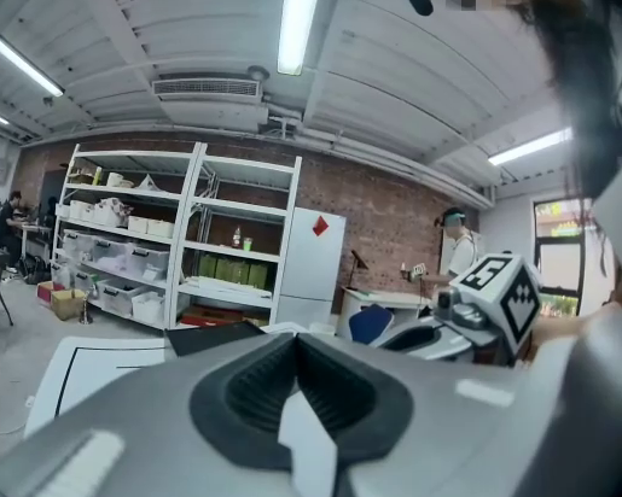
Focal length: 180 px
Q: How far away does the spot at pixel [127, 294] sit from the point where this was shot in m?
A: 1.20
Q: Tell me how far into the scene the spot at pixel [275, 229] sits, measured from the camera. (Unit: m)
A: 2.23
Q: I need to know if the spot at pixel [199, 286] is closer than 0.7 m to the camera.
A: no
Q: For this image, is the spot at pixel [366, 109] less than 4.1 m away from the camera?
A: yes
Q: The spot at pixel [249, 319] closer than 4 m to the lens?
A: yes
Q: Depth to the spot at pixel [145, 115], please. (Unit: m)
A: 1.83
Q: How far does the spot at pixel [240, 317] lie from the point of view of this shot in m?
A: 1.85
